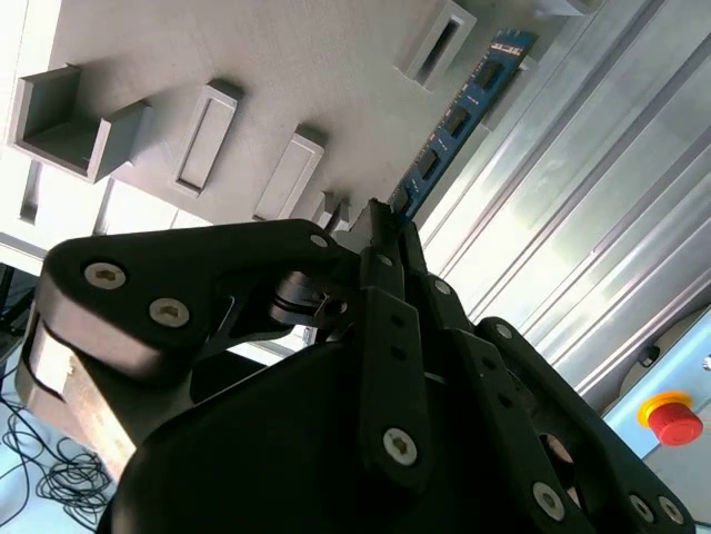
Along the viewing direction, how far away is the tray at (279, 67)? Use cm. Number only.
21
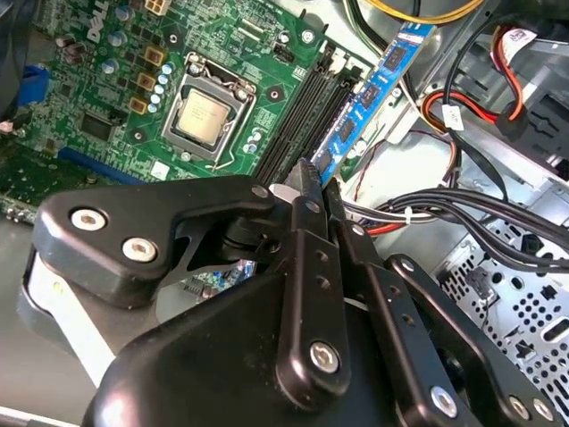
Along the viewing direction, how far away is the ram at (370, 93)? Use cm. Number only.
16
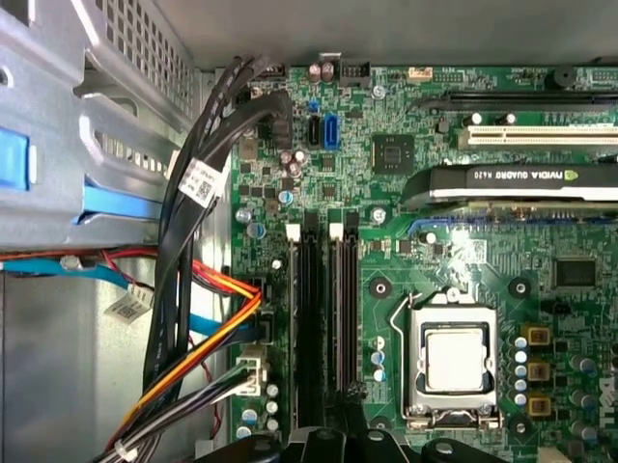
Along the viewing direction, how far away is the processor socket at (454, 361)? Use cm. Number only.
20
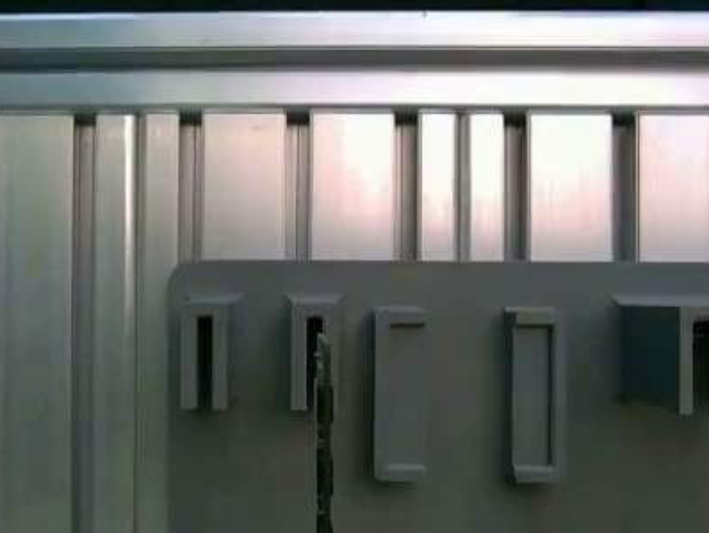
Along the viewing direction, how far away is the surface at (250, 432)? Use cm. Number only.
25
